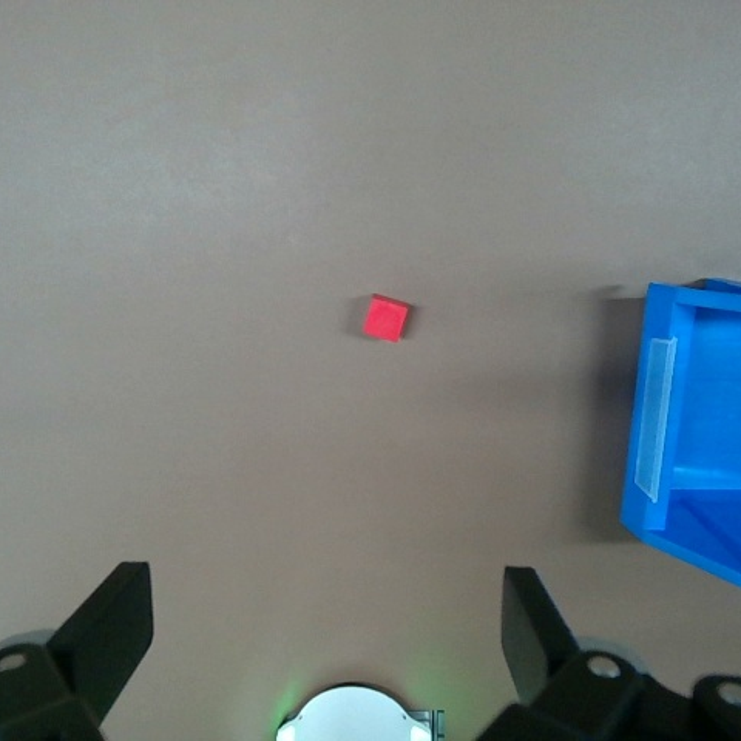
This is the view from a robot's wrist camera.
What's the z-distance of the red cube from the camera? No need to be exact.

I'd estimate 59 cm.

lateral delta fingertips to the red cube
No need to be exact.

Around 3 cm right.

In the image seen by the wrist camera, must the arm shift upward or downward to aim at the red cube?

Go up to aim at the red cube.

